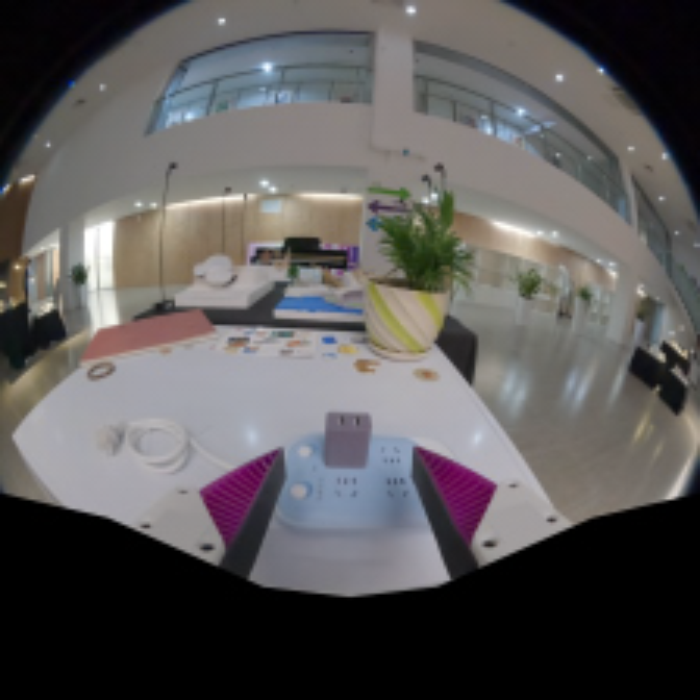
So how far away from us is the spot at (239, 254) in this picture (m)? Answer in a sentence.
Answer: The distance between the lens and the spot at (239, 254) is 5.05 meters.
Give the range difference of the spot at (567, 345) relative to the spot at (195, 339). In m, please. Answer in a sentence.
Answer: Behind the spot at (195, 339), at a greater camera distance, sits the spot at (567, 345), by 3.05 meters.
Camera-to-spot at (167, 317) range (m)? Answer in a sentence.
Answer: The distance from the camera to the spot at (167, 317) comes out to 0.67 meters.
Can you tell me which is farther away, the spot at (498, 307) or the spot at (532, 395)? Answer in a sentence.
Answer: In terms of distance to the camera, between the spot at (498, 307) and the spot at (532, 395) the larger belongs to the spot at (498, 307).
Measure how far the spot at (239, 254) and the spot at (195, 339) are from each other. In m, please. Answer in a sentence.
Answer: The spot at (195, 339) lies at a distance from the spot at (239, 254) of about 5.25 meters.
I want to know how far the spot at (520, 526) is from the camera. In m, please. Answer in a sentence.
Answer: The estimated depth of the spot at (520, 526) from the camera is 0.06 meters.
